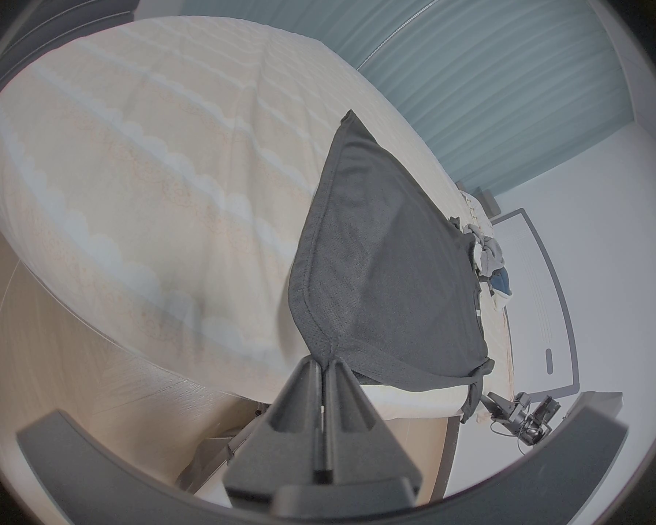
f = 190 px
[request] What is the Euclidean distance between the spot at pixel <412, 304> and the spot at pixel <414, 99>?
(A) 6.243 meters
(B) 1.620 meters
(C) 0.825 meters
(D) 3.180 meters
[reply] B
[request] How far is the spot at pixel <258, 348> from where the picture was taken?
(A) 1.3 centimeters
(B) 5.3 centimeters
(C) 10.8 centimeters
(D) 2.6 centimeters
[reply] C
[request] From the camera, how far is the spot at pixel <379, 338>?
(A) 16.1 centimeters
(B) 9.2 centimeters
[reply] A
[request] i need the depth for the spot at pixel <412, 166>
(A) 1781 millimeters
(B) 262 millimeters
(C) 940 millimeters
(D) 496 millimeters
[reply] D
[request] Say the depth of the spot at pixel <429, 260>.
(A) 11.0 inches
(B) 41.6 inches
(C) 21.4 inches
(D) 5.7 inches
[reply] A
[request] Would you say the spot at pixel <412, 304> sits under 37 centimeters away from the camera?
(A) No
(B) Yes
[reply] B
